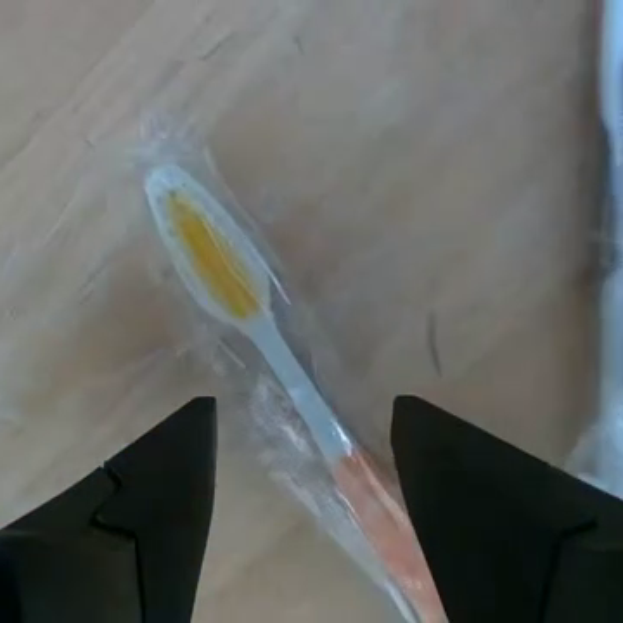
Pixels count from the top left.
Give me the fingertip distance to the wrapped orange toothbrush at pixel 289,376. 0.008 meters, roughly.
